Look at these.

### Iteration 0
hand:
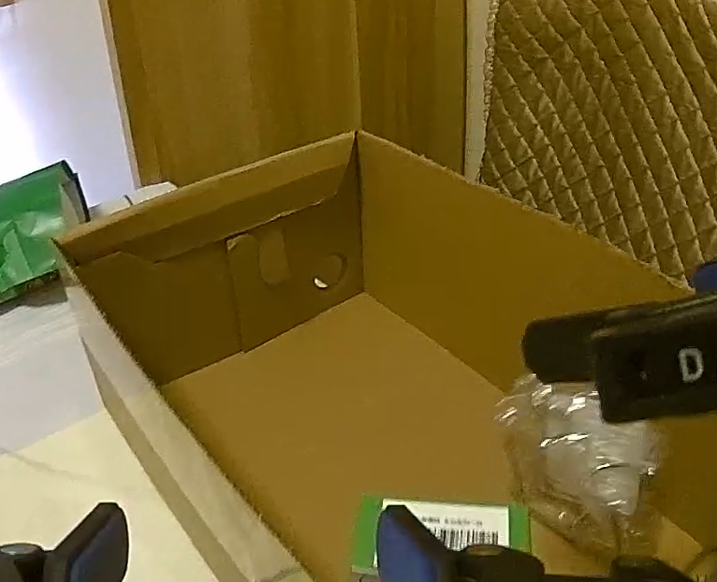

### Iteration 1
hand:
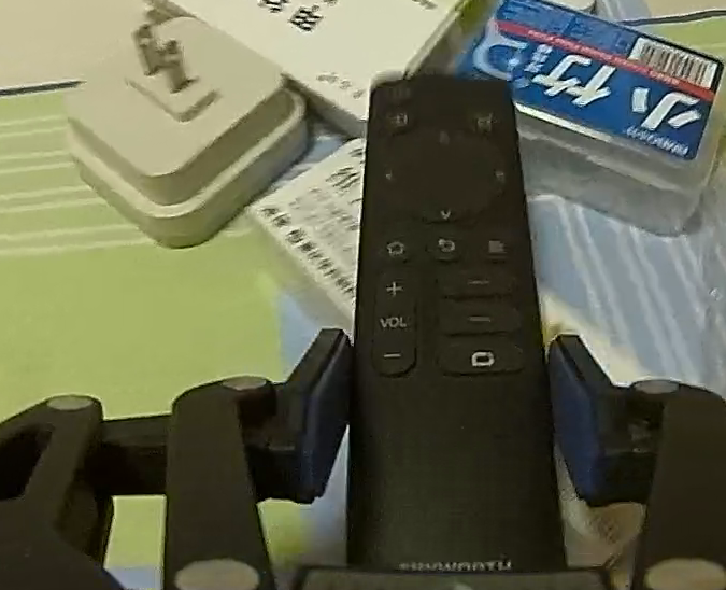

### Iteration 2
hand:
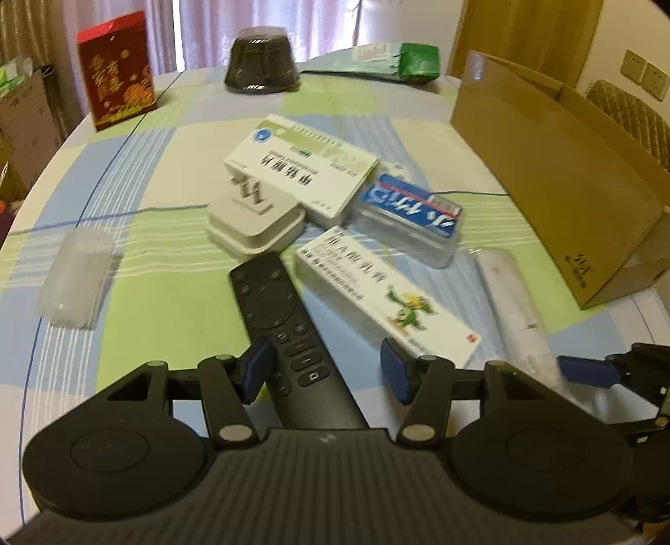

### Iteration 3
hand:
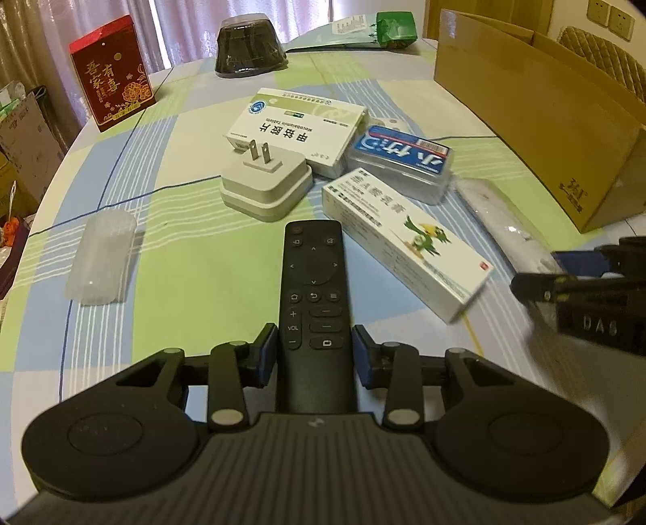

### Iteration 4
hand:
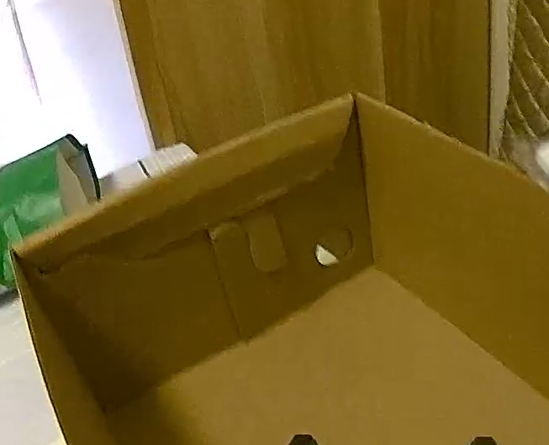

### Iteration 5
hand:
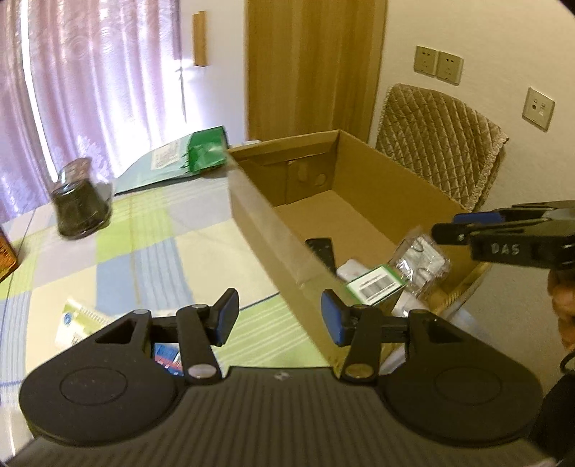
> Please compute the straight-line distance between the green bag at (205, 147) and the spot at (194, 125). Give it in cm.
85.3
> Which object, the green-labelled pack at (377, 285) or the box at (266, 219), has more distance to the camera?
box
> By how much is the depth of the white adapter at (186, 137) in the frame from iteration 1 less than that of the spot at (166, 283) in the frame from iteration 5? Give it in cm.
12.0
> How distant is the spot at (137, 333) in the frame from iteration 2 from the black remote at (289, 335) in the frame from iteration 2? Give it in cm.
10.7
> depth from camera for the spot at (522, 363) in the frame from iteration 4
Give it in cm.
31.4
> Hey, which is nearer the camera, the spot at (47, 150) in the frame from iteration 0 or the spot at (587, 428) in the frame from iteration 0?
spot at (587, 428) in the frame from iteration 0
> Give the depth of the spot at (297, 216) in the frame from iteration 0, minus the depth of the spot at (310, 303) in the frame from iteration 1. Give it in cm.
22.0
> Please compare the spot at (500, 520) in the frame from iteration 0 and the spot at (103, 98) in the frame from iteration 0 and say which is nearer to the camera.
spot at (500, 520) in the frame from iteration 0
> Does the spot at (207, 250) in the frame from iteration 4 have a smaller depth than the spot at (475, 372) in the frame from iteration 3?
No
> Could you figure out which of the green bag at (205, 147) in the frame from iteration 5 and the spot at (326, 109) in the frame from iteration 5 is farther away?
spot at (326, 109) in the frame from iteration 5
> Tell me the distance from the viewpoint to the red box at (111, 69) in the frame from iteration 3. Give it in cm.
29.8
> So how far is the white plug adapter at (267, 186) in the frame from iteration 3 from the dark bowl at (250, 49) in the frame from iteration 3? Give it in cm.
34.0
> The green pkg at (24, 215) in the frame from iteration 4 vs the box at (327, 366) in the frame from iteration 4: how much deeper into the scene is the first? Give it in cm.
9.9
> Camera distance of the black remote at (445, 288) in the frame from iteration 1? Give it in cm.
16.3
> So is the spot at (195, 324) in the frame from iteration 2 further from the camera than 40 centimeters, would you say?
No
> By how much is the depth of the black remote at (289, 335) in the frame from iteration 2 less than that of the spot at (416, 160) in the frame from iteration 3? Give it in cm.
5.8
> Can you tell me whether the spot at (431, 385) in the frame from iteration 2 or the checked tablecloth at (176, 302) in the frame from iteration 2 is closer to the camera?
spot at (431, 385) in the frame from iteration 2
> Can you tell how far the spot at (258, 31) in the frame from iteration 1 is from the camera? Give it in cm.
24.3
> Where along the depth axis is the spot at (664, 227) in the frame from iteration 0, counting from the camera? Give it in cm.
70.7
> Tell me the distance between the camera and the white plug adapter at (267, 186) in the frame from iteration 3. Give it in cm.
21.2
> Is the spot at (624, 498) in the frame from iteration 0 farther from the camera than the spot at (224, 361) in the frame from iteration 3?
Yes
